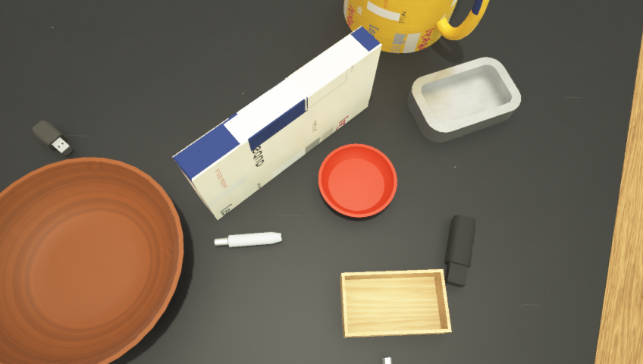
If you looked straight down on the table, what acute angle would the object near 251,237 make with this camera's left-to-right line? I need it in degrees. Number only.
5
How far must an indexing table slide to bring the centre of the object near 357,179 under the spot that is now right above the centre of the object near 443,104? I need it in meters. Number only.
0.118
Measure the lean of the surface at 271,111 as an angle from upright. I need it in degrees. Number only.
90
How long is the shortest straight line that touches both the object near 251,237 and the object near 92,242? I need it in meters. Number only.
0.027
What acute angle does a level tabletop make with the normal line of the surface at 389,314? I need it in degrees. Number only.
90
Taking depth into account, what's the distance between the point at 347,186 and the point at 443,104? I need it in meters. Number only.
0.110
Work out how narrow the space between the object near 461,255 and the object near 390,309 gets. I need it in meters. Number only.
0.005
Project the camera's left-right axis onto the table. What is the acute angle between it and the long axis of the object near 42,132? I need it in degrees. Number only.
39
